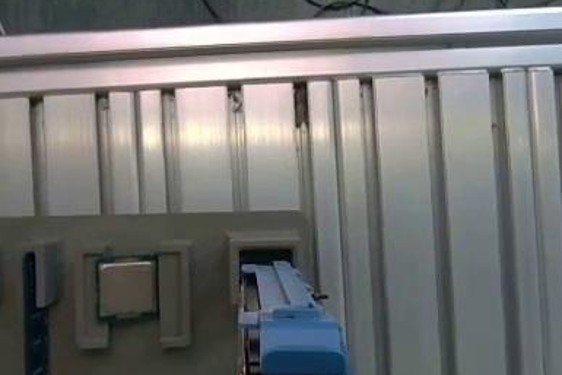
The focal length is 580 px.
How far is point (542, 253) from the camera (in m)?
0.351
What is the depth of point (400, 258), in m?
0.350
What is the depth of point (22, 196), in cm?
34.7
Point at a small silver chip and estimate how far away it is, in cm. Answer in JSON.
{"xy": [127, 286], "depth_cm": 32.9}
